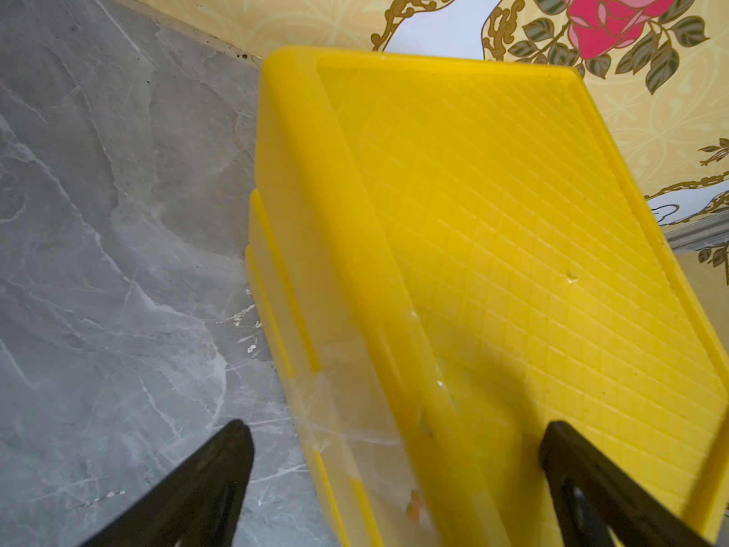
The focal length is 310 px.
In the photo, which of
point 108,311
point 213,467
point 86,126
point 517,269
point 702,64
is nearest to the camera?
point 213,467

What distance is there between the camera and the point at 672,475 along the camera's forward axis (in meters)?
0.112

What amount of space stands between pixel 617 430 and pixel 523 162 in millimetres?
106

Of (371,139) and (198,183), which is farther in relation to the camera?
(198,183)

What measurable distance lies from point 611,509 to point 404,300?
62 millimetres

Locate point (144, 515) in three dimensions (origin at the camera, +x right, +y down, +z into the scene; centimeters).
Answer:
(-4.5, 4.6, 6.8)

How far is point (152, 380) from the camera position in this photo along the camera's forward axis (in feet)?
0.811

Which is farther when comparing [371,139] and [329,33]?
[329,33]

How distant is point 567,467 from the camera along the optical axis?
7.7cm

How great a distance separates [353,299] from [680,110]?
552mm

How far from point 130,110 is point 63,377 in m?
0.217

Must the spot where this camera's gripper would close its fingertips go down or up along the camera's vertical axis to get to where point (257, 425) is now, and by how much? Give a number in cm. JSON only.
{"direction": "down", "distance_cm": 6.8}

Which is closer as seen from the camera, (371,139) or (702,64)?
(371,139)

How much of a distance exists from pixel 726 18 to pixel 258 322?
21.64 inches

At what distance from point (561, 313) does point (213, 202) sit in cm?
29.7

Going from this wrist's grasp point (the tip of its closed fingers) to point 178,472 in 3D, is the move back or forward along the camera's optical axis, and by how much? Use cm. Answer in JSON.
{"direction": "back", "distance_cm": 1.7}

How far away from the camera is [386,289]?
8.3cm

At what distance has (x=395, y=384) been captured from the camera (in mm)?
83

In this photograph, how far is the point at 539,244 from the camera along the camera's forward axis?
11.9 centimetres

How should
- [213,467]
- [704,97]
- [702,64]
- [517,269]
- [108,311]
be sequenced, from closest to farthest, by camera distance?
[213,467] < [517,269] < [108,311] < [702,64] < [704,97]

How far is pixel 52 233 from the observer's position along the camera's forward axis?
9.86 inches

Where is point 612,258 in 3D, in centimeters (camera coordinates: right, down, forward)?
(11.9, -0.7, 13.6)

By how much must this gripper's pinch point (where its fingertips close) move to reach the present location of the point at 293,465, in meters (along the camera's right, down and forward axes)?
(-0.067, 0.101, 0.167)

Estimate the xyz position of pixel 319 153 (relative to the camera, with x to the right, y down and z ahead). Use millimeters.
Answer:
(-12, -32, 88)

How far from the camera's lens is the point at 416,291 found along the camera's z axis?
9.5cm

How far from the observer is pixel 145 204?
278mm

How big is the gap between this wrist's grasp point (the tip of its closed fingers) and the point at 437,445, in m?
0.020
